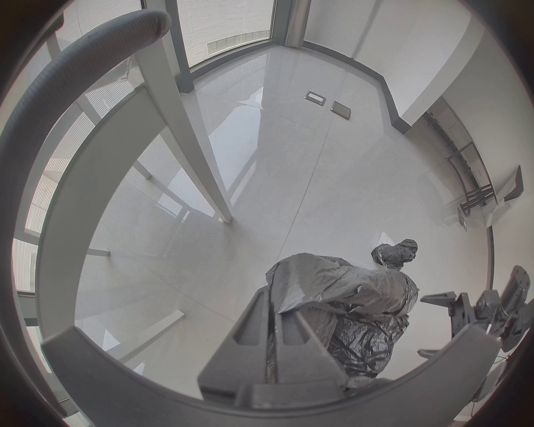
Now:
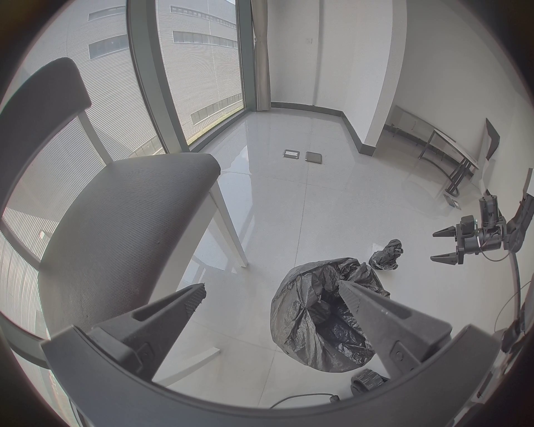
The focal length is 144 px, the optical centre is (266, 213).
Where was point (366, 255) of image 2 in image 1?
[371, 243]
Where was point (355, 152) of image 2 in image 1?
[387, 122]
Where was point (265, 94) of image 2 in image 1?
[299, 31]
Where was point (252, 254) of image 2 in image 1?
[240, 208]
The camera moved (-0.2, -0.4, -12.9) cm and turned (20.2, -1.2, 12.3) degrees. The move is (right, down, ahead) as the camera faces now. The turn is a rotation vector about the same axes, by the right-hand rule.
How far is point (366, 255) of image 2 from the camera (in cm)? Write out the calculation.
Match in image 1: (371, 243)
Lens distortion: too large to triangulate
Estimated depth ≈ 53.9 cm
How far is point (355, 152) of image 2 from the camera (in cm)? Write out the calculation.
Match in image 1: (387, 122)
Lens distortion: too large to triangulate
Estimated depth ≈ 101.4 cm
